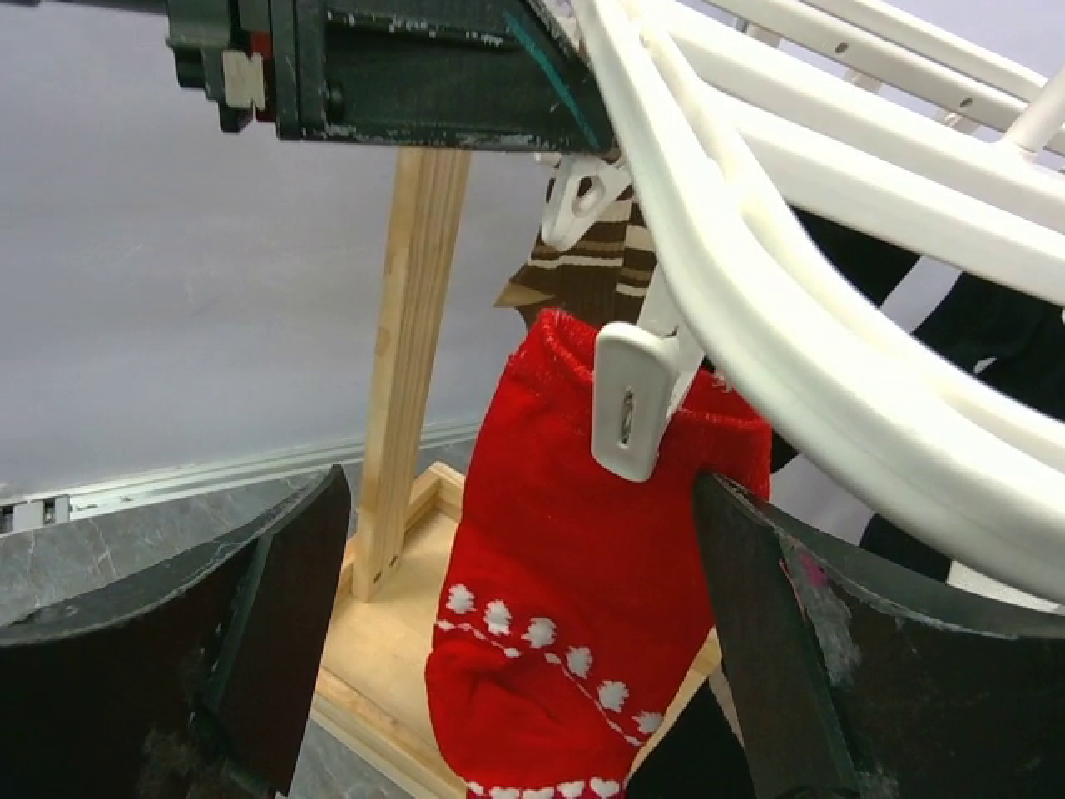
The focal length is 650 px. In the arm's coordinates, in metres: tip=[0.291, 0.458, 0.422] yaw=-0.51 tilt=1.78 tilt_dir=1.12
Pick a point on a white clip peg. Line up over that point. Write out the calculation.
White clip peg: pixel (634, 400)
Going straight down, the gripper lands at: (521, 491)
Gap right in the picture ≈ 0.015 m
Gap up in the picture ≈ -0.003 m
Picture right, in the arm's axes = (cos(yaw), sin(yaw)) = (cos(-0.51), sin(-0.51)) = (0.873, -0.488)
Picture up, in the arm's axes = (-sin(yaw), cos(yaw)) = (0.488, 0.873)
Move = gap right × picture right + gap up × picture up = 0.015 × (0.873, -0.488) + (-0.003) × (0.488, 0.873) = (0.012, -0.010) m
Goal = tip + move = (0.291, 0.458) + (0.012, -0.010) = (0.303, 0.448) m
Distance to move = √(0.012² + (-0.010)²) = 0.016 m
Lined up already (within 0.02 m)? 0.016 < 0.02, so yes
